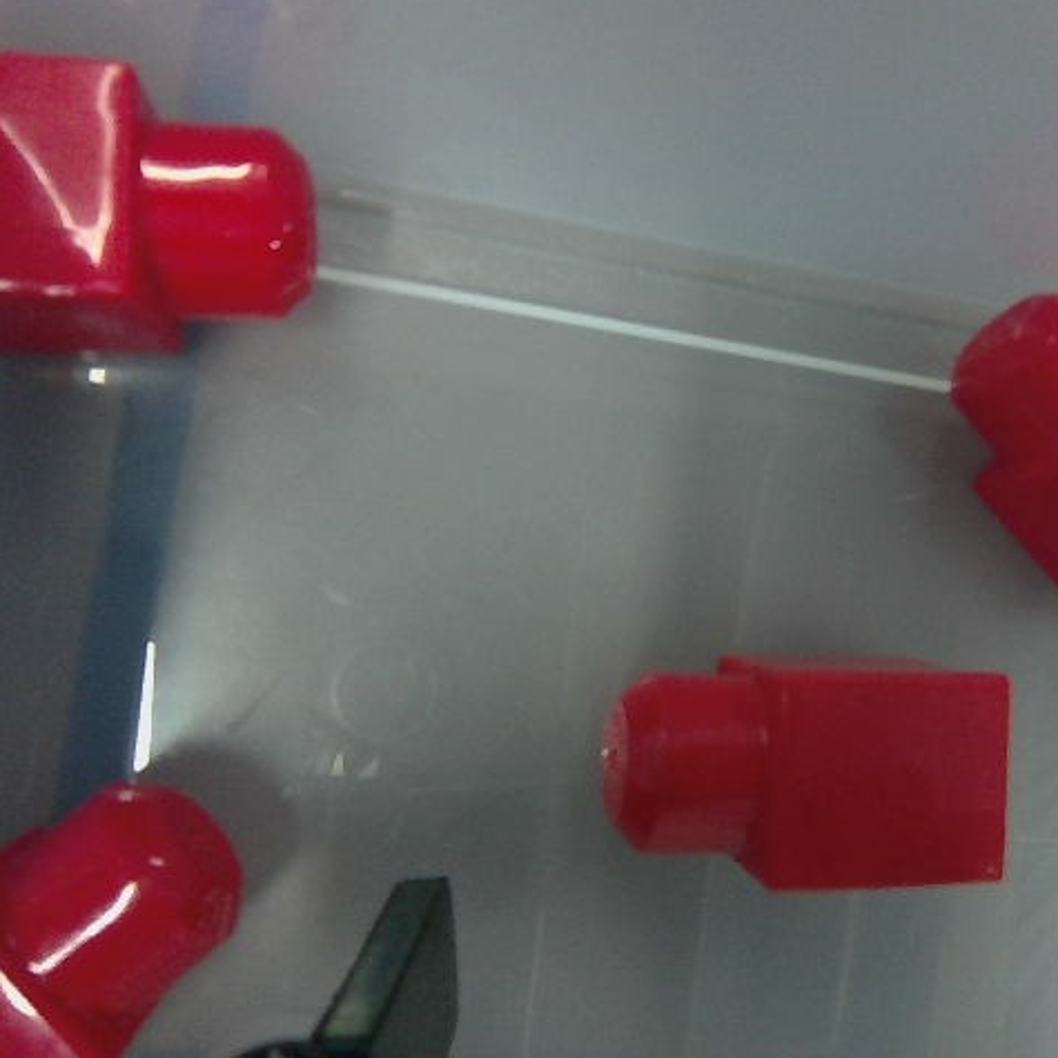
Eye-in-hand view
- longest dimension the red block
A) 6.0cm B) 10.7cm
- A
- is the red block over 2cm wide
A) No B) Yes
- B
- Tell me the distance from the viewpoint to the red block.
A) 14.5cm B) 9.2cm
- A
